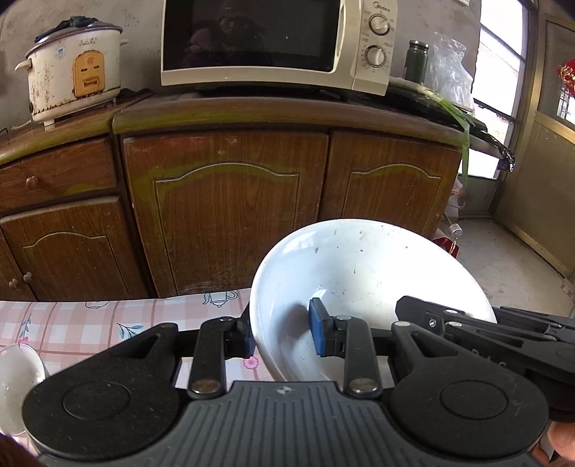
Compute the depth of the spot at pixel 66,189 in camera coordinates.
A) 184 mm
B) 382 mm
C) 89 mm
D) 793 mm
Answer: B)
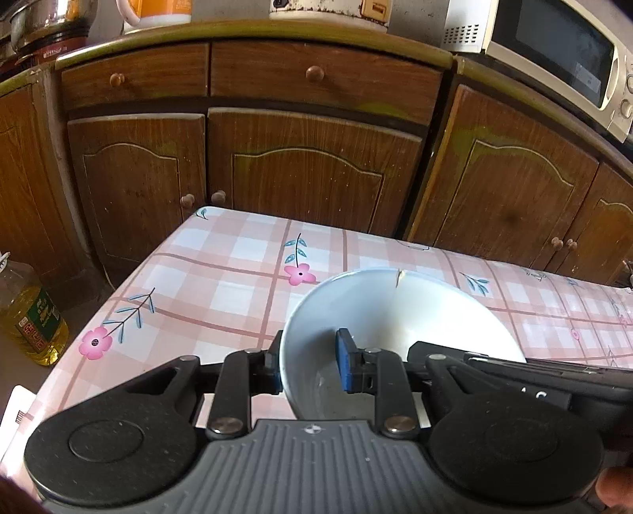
Compute the depth of the spot at pixel 264,404 in camera coordinates.
A) 186 mm
B) 410 mm
Answer: A)
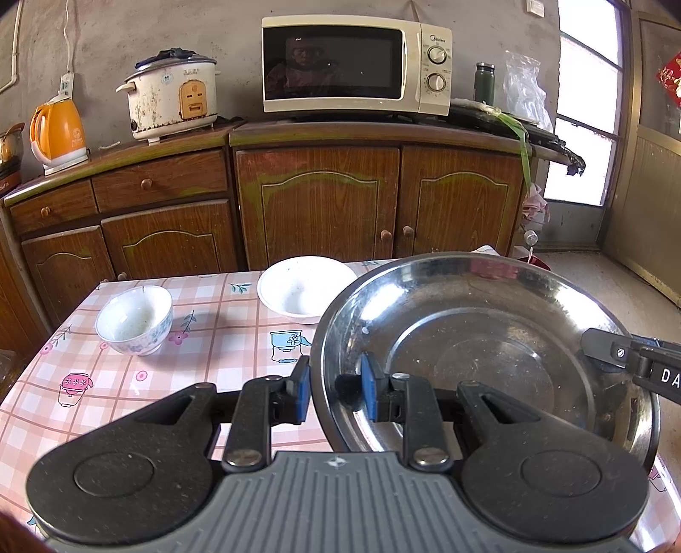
Compute the depth of the spot at pixel 370,155 in camera coordinates.
A) 667 mm
B) 1024 mm
Answer: A)
